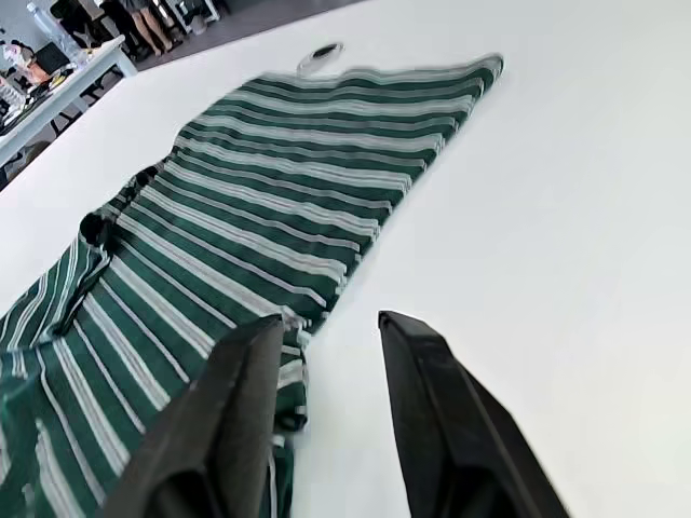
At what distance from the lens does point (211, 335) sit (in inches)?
8.39

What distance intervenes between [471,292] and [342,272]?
0.07m

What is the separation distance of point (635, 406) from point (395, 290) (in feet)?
0.36

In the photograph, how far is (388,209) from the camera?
0.709 ft

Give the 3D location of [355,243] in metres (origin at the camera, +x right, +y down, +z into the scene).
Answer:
(0.008, -0.024, 0.210)

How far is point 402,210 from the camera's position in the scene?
21.4 centimetres

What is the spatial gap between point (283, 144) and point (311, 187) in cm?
8.5

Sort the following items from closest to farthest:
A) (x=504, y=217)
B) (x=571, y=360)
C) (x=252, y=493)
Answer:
(x=252, y=493) → (x=571, y=360) → (x=504, y=217)

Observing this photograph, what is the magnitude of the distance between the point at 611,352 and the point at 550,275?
0.04 meters

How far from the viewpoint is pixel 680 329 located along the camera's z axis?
0.13 meters

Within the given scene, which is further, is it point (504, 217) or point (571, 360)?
point (504, 217)

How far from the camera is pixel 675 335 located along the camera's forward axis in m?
0.13

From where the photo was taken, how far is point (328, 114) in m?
0.31

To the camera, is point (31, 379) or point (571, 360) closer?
point (571, 360)

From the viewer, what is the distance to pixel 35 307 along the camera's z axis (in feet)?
1.05

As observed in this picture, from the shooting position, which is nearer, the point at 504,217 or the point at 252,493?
the point at 252,493

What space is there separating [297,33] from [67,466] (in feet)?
1.80

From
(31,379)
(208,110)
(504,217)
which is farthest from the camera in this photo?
(208,110)

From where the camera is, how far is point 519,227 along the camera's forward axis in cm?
17.8

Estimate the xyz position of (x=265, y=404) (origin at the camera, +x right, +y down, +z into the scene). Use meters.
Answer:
(-0.018, 0.029, 0.077)

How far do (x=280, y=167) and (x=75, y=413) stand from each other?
0.784 feet

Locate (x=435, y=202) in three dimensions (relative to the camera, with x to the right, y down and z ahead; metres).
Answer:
(0.059, -0.050, 0.208)

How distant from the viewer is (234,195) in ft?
0.97
